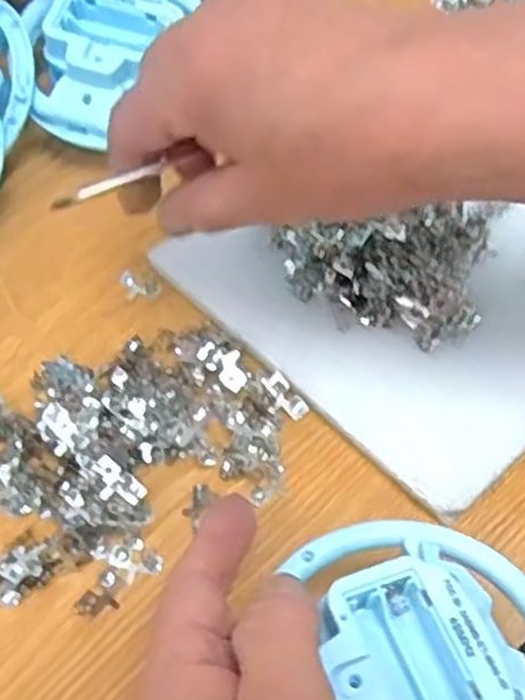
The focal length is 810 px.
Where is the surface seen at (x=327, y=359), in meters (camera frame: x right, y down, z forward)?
(0.028, 0.006, 0.347)

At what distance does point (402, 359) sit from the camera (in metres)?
0.348

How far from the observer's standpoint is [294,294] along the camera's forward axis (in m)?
0.363

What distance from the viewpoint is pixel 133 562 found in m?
0.306

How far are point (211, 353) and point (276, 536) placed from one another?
0.083m

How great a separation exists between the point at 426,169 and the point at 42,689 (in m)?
0.223

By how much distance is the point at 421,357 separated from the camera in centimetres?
34.9

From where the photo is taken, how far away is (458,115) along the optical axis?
0.256m

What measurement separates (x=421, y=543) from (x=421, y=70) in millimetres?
144

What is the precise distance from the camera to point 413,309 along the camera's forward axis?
35.6cm

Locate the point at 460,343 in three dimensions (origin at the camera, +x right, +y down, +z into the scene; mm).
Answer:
(86, -1, 353)

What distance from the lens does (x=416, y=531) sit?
264 millimetres

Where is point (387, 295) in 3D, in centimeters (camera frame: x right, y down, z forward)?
(5.5, -2.1, 35.9)

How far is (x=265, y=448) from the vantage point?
1.093ft

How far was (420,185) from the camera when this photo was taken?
26.9 centimetres

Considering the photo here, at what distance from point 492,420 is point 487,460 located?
1.9cm
